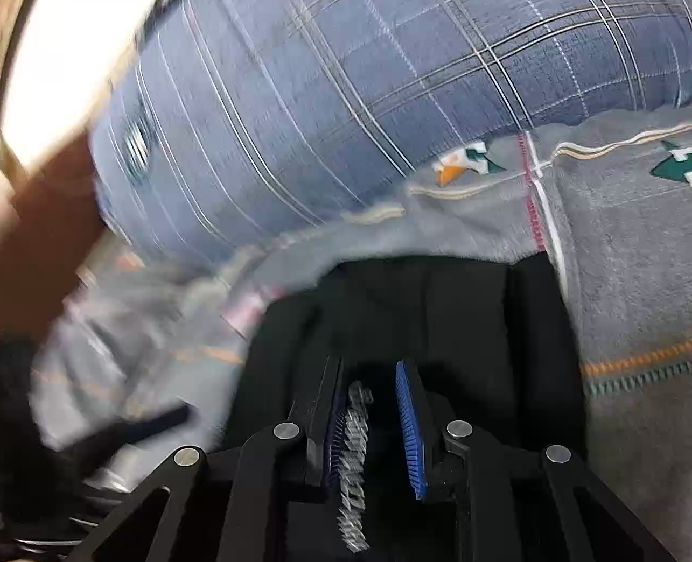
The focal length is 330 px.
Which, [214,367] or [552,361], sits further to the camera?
[214,367]

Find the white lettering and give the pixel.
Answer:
(355, 469)

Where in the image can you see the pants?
[439, 313]

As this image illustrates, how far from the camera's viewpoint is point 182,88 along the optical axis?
412 mm

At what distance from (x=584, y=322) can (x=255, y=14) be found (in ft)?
1.590

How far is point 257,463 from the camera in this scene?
0.211ft

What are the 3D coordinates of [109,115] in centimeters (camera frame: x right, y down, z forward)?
(-50.4, -34.4, 50.1)

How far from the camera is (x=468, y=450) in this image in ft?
0.215

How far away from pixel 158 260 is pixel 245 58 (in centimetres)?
41.5

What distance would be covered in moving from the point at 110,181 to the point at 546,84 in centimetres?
80.0

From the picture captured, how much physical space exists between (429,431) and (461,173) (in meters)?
0.294

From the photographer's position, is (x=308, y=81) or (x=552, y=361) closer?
(x=552, y=361)

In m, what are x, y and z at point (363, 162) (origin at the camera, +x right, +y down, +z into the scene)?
(0.020, -0.145, 0.392)

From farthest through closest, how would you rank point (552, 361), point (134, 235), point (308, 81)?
point (134, 235) > point (308, 81) > point (552, 361)

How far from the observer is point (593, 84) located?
9.27 inches

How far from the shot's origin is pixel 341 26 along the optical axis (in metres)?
0.303

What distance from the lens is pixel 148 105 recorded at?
0.450m

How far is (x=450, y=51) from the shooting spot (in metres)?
0.280

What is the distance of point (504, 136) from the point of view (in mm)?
313
